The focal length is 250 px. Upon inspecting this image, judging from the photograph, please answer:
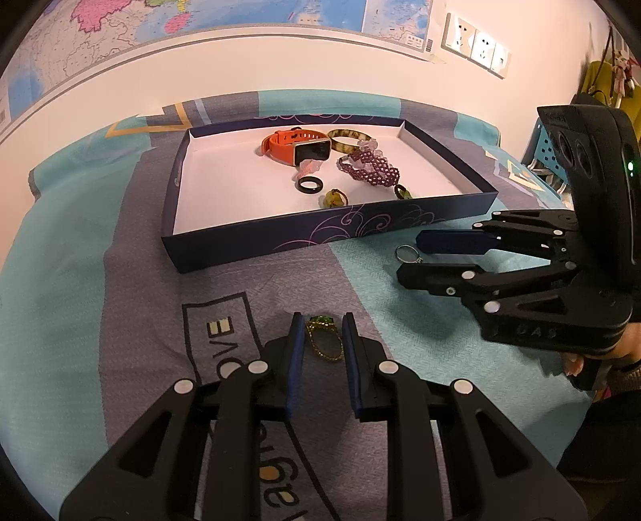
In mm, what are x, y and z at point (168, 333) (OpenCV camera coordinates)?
(-85, 42, 113)

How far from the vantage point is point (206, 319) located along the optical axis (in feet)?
0.404

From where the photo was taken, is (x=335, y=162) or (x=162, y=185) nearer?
(x=162, y=185)

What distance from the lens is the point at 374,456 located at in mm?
87

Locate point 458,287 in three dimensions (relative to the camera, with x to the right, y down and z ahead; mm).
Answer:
(71, 15, 115)

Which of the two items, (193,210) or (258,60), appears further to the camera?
(258,60)

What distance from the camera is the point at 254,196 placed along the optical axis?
193mm

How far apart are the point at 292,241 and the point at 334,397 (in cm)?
9.6

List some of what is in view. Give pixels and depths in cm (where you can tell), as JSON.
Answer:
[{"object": "green stone", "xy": [323, 341], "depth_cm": 12.5}, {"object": "dark blue box", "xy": [320, 237], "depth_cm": 16.2}, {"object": "silver ring", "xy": [407, 253]}]

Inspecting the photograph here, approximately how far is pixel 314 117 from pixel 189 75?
200mm

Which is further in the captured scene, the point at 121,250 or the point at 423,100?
the point at 423,100

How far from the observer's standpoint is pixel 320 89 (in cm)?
33.0

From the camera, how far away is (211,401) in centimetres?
6.6

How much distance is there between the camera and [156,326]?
0.374 ft

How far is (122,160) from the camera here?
0.245 metres

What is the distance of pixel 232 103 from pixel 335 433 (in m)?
0.381

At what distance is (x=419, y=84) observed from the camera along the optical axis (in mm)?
366

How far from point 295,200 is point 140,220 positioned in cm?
13.5
